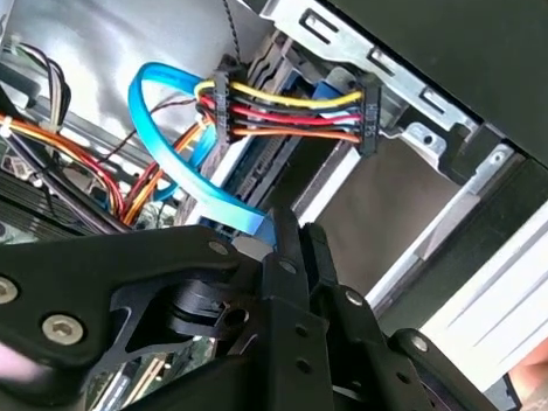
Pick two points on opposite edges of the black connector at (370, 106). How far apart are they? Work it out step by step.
True size ≈ 2.5 cm
Edge pixels: (370, 74), (370, 154)
Size in the image = 154 - 74 = 80 px
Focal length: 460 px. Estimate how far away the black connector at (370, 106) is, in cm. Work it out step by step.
Distance = focal length · true size / size in the image = 460 · 2.5 / 80 = 14.4 cm
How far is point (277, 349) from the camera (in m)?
0.083
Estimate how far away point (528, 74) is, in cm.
14.5
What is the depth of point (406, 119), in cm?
16.5
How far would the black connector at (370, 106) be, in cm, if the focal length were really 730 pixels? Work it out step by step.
Distance = focal length · true size / size in the image = 730 · 2.5 / 80 = 22.8 cm
